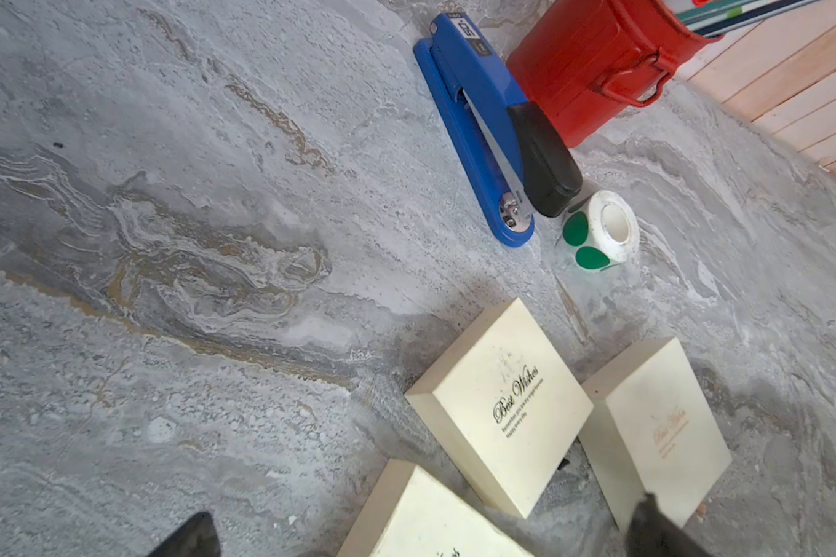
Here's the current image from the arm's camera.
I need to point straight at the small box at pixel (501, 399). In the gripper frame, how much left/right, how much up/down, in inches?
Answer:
1.6 to the right / 2.3 down
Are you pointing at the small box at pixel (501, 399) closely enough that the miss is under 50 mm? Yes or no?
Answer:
no
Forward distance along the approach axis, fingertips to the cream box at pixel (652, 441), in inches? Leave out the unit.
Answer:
5.1
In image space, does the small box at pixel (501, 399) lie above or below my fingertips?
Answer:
above
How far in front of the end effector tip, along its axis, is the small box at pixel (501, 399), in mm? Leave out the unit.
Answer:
108
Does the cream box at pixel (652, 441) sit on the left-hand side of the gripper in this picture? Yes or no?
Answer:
no
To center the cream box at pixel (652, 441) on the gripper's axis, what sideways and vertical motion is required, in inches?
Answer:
5.7 to the right / 4.3 down
